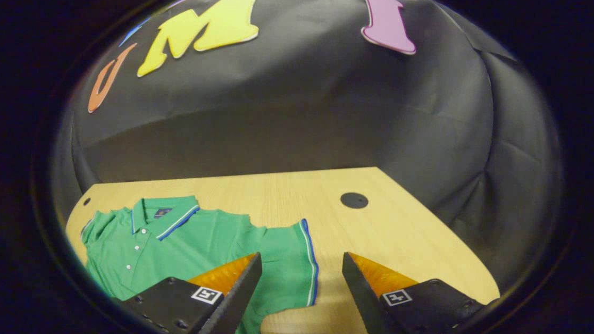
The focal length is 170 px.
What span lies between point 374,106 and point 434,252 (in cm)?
33.7

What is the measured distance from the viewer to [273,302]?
0.386ft

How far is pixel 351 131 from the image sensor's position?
35.7 cm

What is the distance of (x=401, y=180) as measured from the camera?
0.412m

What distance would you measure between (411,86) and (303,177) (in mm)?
367

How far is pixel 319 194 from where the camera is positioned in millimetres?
307

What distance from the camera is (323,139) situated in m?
0.363

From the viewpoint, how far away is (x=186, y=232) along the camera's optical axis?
0.212 m

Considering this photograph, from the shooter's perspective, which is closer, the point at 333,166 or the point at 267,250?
the point at 267,250

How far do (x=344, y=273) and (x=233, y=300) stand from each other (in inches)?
4.02

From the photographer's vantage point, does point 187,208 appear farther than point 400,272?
Yes

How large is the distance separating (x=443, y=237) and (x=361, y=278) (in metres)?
0.212

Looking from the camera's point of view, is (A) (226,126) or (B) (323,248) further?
(A) (226,126)

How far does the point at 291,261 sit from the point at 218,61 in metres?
0.402

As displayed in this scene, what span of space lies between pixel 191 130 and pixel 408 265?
461 millimetres

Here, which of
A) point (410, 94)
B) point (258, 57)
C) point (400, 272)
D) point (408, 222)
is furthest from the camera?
point (410, 94)

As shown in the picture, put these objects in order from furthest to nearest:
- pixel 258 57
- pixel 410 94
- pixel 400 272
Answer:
1. pixel 410 94
2. pixel 258 57
3. pixel 400 272

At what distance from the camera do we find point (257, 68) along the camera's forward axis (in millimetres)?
268

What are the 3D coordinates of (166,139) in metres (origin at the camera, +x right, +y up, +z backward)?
(-0.301, 0.080, -0.305)

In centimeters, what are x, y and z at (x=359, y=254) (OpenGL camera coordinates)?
(7.7, -12.1, -17.5)

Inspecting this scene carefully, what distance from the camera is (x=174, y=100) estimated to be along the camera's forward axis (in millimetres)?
268

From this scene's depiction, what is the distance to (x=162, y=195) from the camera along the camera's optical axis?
0.977ft

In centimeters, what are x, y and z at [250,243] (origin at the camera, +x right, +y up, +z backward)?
(-6.3, -11.4, -20.0)
